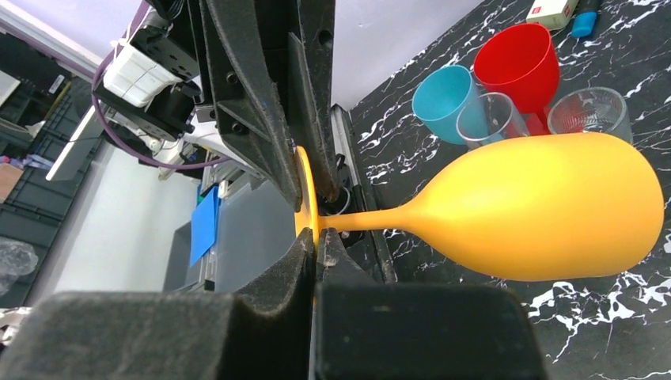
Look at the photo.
**Question:** the depth at the point at (4, 157)?
**Answer:** The camera is 2.027 m from the point at (4, 157).

**Question:** The point at (493, 53) — depth?
**Answer:** Estimated at 0.421 m.

**Question:** Does the camera see the point at (628, 17) at a greater distance than the point at (206, 309)?
**Answer:** yep

